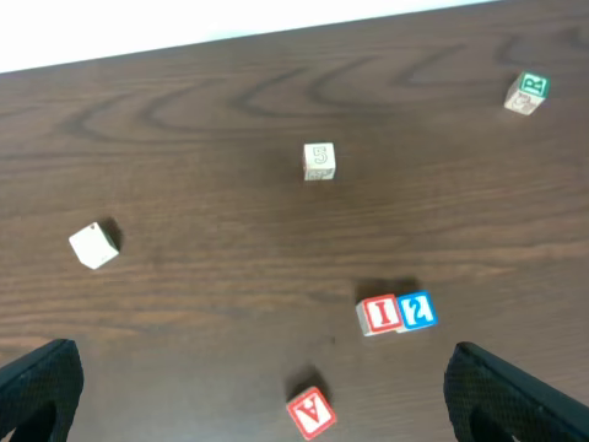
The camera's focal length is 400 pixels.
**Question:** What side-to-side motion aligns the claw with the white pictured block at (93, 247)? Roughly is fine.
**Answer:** Around 16 centimeters left.

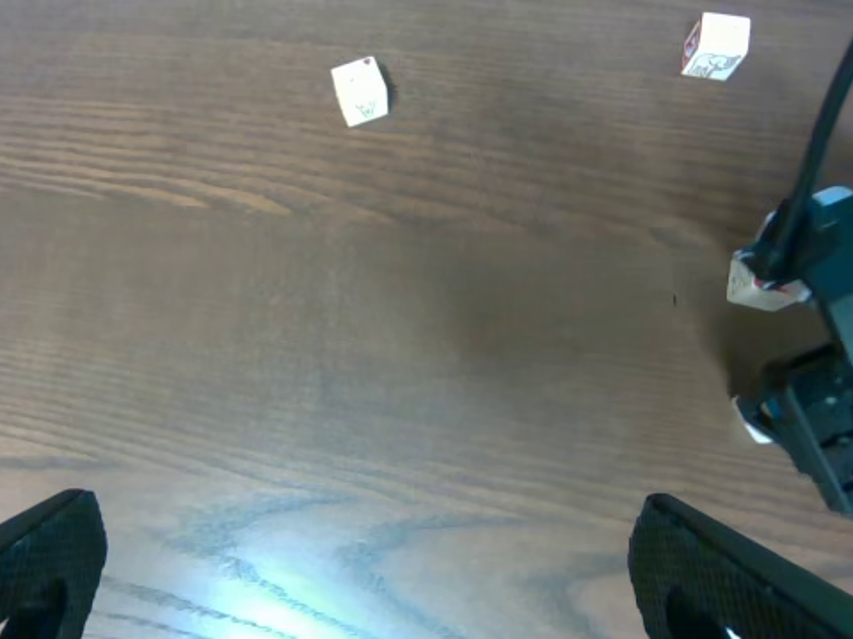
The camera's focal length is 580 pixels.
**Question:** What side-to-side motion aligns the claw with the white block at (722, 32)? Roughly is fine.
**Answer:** Around 24 centimeters right.

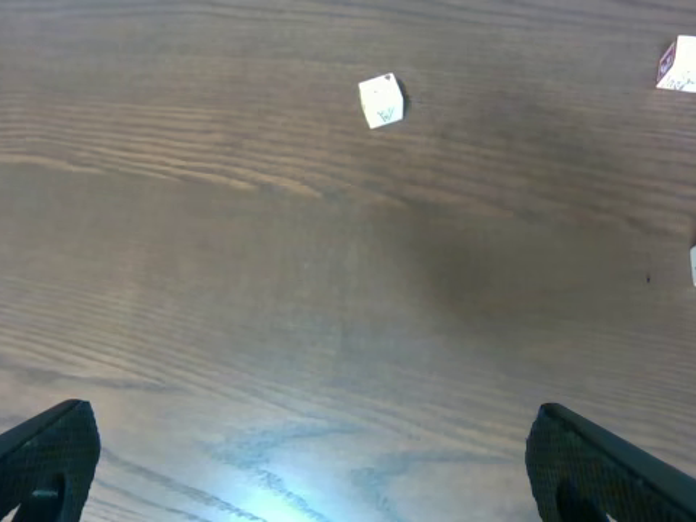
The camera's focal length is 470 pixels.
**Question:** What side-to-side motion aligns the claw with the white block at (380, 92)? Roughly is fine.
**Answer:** Around 6 centimeters right.

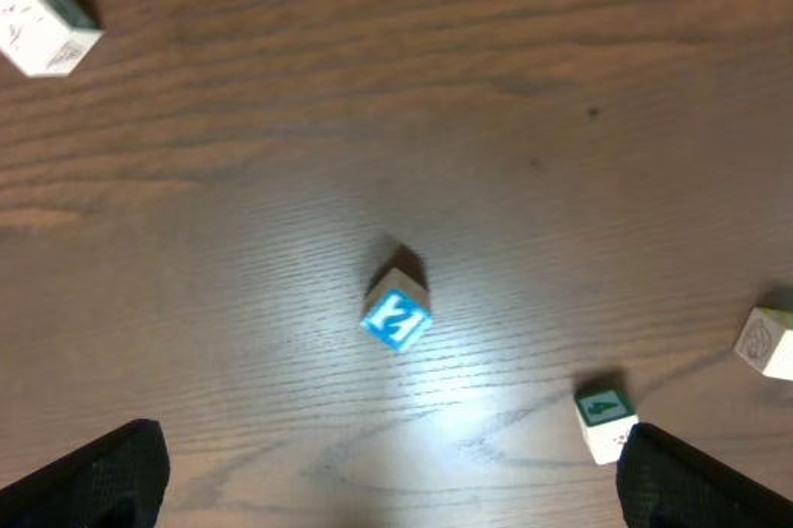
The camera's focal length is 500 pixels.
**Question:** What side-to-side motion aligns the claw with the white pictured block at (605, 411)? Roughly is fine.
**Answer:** Around 13 centimeters right.

